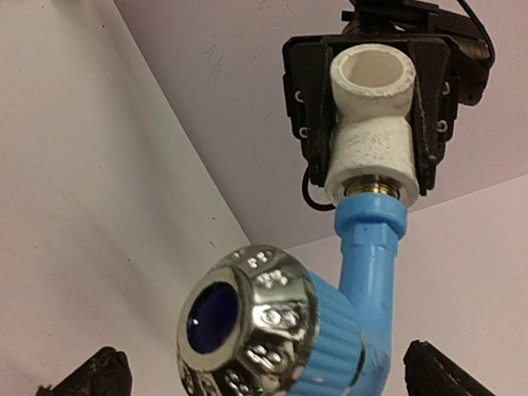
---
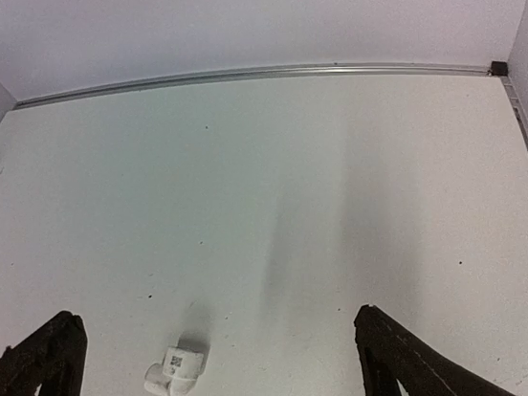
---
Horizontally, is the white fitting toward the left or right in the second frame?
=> Left.
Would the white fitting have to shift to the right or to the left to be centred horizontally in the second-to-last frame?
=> Left.
